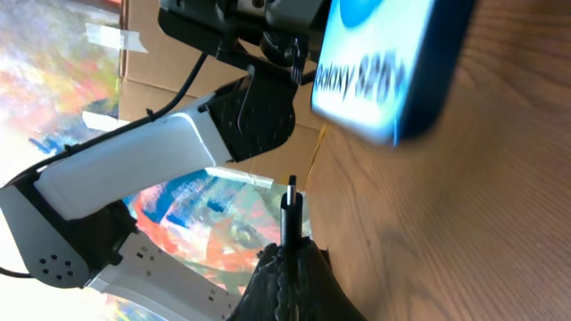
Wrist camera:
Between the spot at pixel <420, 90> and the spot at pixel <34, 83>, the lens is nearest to the spot at pixel <420, 90>.
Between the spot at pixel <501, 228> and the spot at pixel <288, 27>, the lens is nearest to the spot at pixel <288, 27>.
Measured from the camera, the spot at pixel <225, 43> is 207 mm away.
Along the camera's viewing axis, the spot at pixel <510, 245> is 217 mm out.
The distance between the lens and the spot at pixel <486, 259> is 235 mm.
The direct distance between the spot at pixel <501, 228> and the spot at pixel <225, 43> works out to 257 mm.
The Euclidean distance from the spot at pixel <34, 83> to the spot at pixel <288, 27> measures 1007 mm.
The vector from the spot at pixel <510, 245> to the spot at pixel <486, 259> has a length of 25 mm.
